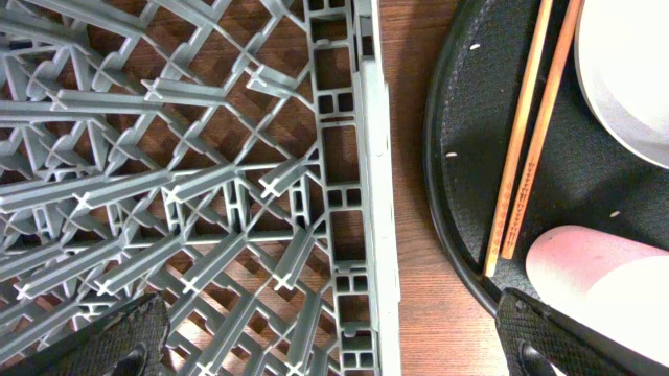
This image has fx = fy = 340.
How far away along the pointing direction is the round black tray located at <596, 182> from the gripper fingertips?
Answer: Around 0.147 m
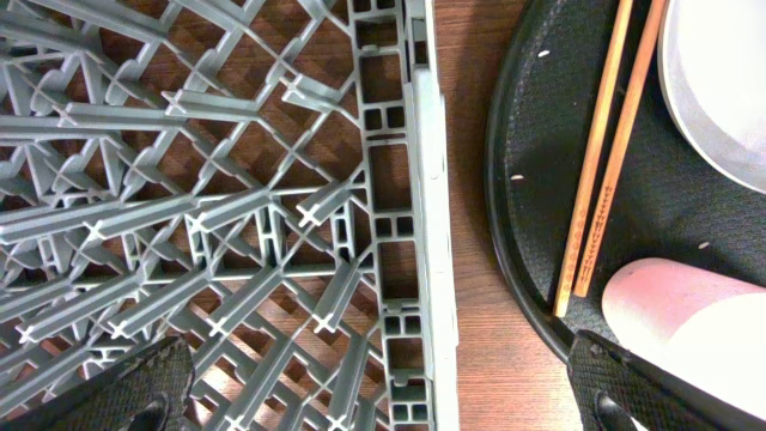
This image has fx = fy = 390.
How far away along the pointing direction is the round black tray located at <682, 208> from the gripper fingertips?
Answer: Around 0.147 m
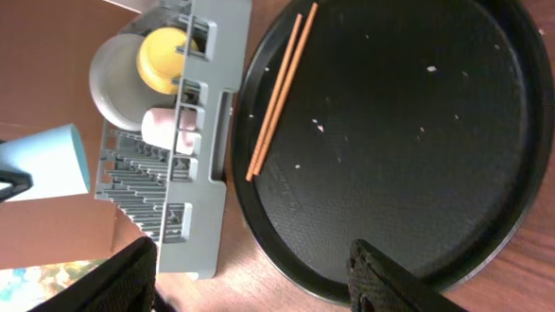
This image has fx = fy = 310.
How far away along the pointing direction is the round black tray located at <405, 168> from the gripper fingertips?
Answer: Around 0.174 m
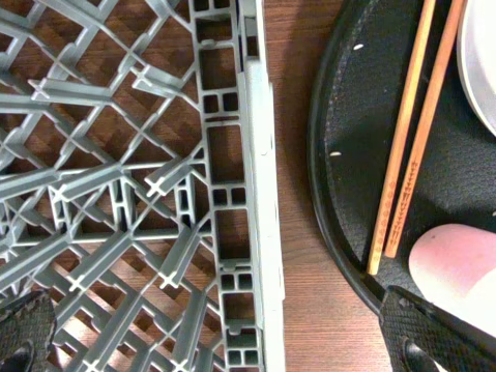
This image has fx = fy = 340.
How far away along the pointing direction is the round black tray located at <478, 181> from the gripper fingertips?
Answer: Around 0.147 m
